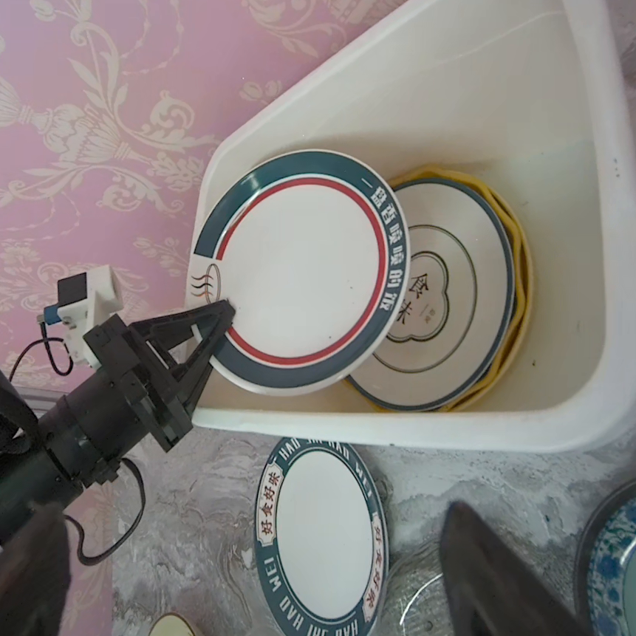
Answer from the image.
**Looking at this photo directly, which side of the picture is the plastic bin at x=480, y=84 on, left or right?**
right

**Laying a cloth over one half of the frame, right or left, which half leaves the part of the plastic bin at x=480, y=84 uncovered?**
left

